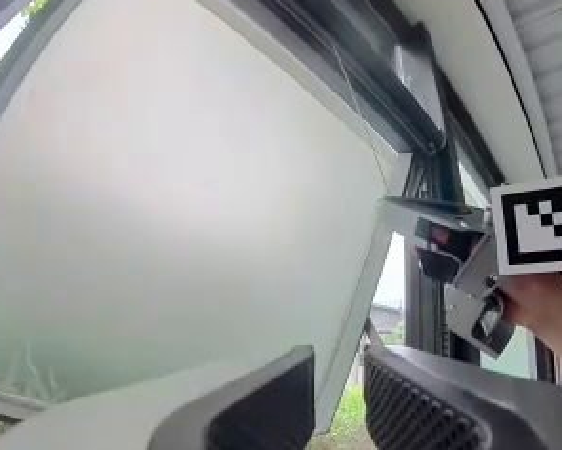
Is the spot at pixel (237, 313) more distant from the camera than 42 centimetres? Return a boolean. True
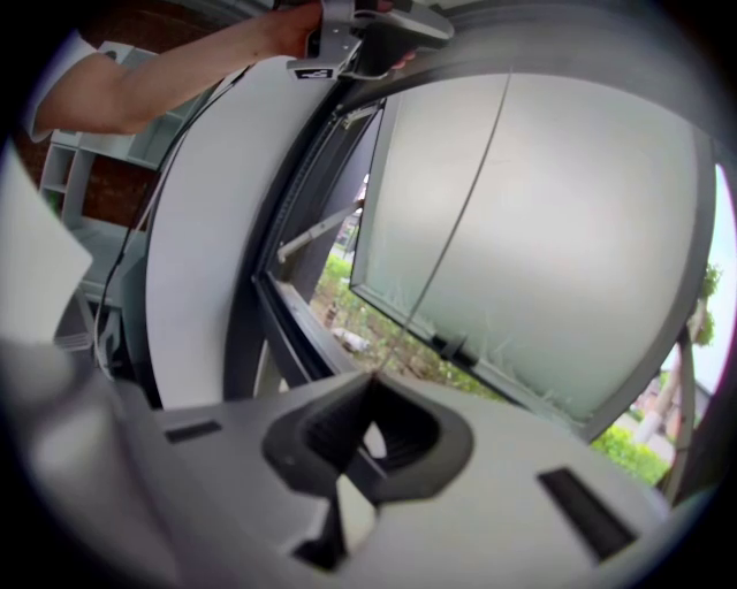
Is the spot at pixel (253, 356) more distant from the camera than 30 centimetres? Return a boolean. True
